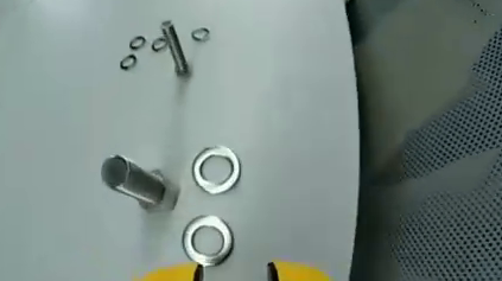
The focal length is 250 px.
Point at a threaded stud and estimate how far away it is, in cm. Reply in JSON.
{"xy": [133, 183], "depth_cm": 13.1}
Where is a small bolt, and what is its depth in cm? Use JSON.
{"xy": [176, 50], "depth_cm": 18.3}
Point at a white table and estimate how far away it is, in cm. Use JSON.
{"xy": [25, 219], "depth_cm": 18.3}
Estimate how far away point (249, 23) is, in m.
0.232
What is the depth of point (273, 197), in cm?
17.7
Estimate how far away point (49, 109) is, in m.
0.221
